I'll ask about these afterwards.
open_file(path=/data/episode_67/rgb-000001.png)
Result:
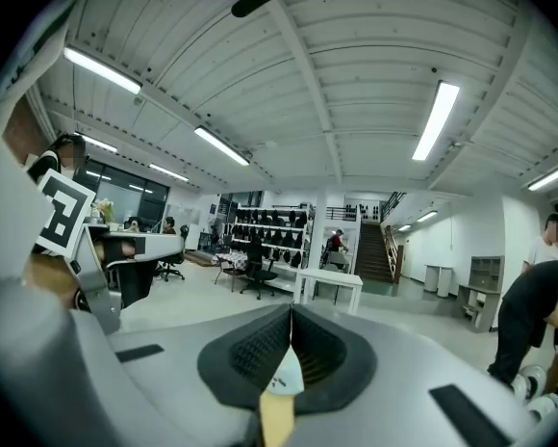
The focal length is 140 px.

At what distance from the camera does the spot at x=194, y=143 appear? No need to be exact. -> 2.8 m
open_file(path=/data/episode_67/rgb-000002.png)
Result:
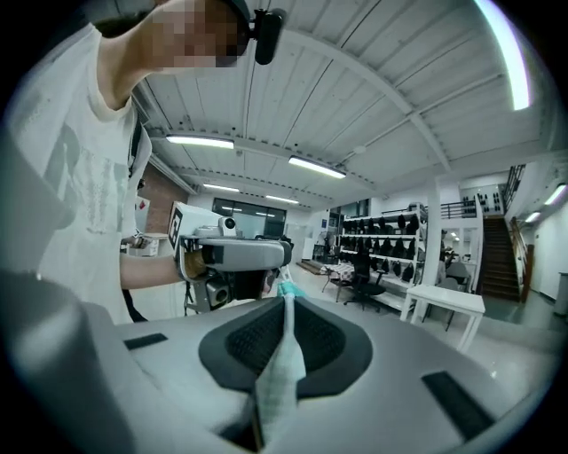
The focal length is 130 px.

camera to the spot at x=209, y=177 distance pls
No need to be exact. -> 3.9 m
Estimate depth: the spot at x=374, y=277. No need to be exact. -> 2.4 m
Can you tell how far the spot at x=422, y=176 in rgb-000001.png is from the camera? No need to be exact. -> 2.2 m
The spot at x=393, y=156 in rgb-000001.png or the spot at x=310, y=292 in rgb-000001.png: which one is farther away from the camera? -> The spot at x=310, y=292 in rgb-000001.png
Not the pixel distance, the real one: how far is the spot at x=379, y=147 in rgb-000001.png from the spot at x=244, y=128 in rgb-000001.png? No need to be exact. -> 2.3 m
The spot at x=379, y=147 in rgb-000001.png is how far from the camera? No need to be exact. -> 2.0 m
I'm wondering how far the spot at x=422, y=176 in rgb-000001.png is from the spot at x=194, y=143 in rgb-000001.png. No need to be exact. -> 5.0 m
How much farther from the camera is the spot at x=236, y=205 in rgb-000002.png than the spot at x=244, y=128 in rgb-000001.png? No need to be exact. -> 2.9 m
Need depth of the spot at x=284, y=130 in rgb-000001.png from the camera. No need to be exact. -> 2.2 m
